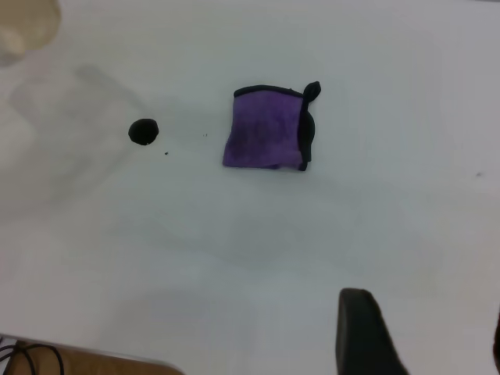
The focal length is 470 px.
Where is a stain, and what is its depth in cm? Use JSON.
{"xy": [142, 131], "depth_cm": 61.0}
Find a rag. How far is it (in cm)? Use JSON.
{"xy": [266, 129], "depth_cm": 58.5}
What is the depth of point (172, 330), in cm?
47.7
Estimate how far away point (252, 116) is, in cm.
59.7
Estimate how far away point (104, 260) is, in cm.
52.1
